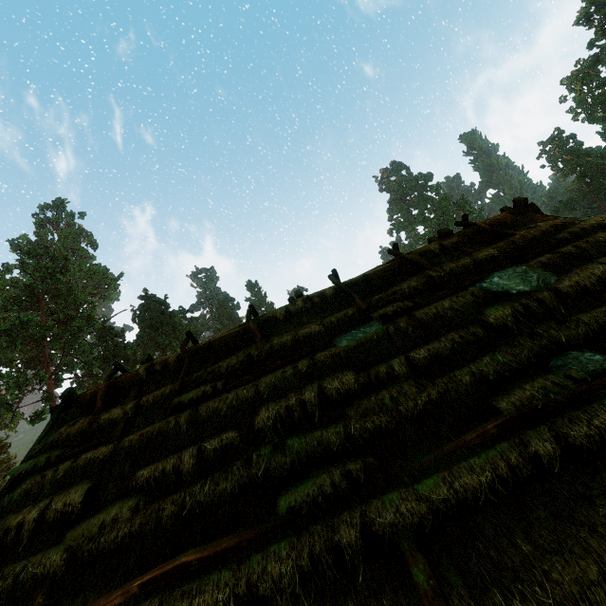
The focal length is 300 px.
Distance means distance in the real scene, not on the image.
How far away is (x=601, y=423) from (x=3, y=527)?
7551 millimetres

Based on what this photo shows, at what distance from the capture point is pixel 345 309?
6.33m

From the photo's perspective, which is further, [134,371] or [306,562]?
[134,371]

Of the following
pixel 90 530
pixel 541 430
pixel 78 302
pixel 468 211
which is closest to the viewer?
pixel 541 430

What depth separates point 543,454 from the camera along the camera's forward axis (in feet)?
9.04

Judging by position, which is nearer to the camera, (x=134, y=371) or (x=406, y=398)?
(x=406, y=398)

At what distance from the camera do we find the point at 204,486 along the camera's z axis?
3.77 metres

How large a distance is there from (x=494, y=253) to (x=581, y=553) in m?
5.22

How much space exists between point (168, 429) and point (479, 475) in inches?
175

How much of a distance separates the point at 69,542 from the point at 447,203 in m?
77.8

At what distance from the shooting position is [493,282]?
5.07 meters

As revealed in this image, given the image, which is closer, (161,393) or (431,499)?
(431,499)

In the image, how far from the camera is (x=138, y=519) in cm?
376

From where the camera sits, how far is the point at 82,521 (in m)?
4.19

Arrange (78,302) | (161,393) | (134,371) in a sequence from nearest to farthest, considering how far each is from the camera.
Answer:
(161,393)
(134,371)
(78,302)

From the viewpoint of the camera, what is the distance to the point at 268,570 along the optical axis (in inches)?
108

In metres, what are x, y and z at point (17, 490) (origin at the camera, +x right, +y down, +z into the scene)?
(-4.69, 3.09, 4.98)

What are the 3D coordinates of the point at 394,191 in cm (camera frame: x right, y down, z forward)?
(2393, -2904, 7880)

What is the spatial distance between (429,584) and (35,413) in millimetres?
41559

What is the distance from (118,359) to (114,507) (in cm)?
4217

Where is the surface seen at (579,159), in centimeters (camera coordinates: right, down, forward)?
(5486, -2834, 6012)

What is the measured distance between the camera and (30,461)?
218 inches

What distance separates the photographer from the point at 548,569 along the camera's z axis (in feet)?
7.29
